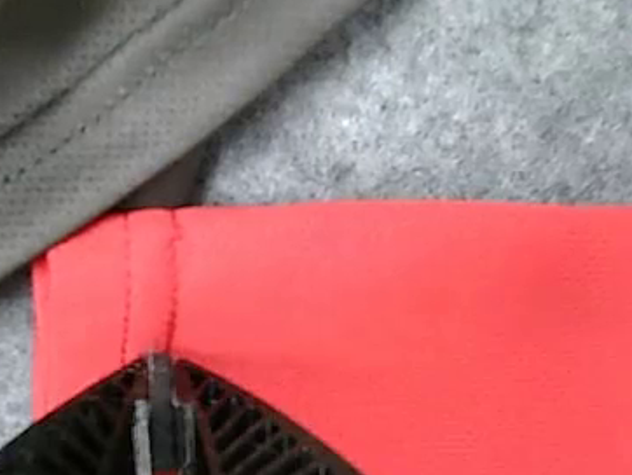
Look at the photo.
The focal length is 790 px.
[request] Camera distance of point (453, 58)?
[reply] Maybe 5.5 inches.
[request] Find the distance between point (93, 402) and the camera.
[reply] Somewhere near 4.3 inches.
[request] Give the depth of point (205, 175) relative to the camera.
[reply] Close to 5.1 inches.
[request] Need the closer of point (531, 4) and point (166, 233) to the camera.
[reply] Pretty sure it's point (166, 233).
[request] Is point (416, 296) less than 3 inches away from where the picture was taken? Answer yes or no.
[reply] no
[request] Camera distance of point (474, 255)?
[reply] That's 5.2 inches.
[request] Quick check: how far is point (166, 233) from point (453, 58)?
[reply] ~2.3 inches
